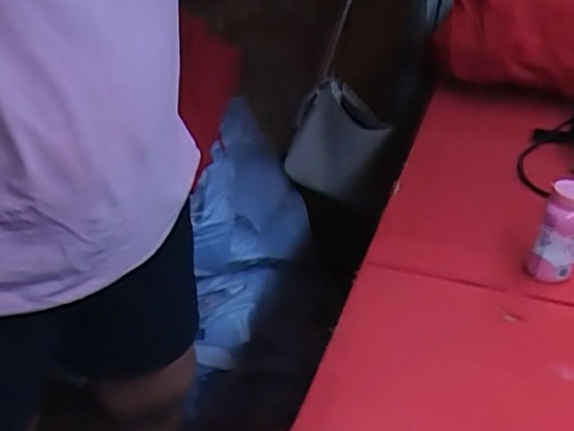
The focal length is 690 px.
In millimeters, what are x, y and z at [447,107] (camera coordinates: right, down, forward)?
(246, -166, 1071)

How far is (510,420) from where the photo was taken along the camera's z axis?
1.798ft

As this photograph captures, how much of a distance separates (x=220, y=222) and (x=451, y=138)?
513mm

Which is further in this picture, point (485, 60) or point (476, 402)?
point (485, 60)

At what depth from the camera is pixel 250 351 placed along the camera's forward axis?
4.561ft

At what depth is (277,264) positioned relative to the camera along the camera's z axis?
1418 millimetres

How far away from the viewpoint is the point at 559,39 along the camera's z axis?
1089mm

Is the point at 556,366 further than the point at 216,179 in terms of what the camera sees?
No

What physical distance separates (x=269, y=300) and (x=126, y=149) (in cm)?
79.6

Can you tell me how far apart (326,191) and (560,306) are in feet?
2.664

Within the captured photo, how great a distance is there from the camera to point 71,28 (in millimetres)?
627

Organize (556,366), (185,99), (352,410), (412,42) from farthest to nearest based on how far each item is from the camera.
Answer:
(412,42)
(185,99)
(556,366)
(352,410)

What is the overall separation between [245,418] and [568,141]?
0.798 meters

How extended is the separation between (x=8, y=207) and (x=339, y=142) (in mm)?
908

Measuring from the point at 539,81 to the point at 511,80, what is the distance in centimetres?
4.0

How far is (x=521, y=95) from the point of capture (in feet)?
3.402

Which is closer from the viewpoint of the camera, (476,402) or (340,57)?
(476,402)

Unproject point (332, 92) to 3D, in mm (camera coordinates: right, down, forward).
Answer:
(91, -244, 1378)

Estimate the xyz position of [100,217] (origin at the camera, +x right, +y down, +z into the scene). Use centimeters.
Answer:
(-17.7, 0.2, 64.6)

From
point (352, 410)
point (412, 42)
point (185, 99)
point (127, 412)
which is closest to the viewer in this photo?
point (352, 410)

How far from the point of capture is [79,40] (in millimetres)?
648

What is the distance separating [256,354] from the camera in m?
1.395

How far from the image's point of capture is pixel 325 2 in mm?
1333
